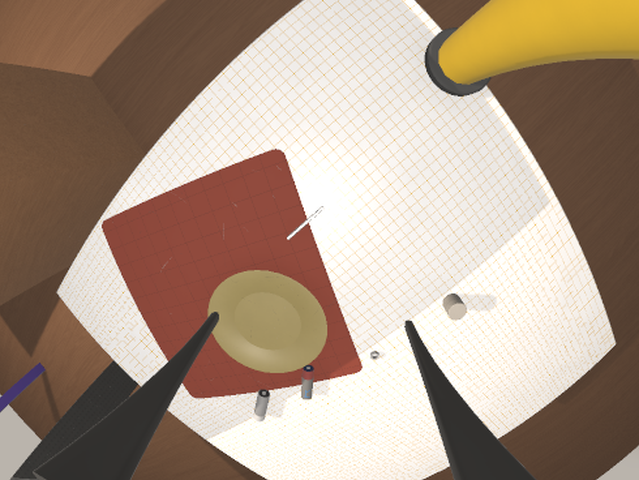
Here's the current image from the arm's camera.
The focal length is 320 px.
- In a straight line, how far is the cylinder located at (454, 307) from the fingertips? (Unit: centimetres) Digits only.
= 31.9
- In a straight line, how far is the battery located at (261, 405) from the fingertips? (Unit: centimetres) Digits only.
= 43.1
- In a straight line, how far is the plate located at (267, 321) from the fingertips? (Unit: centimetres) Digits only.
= 32.6
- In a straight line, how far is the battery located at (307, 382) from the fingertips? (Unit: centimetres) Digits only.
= 37.2
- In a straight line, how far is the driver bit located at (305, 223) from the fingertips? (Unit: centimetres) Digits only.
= 26.7
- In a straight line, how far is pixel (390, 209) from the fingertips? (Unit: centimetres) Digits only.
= 28.0
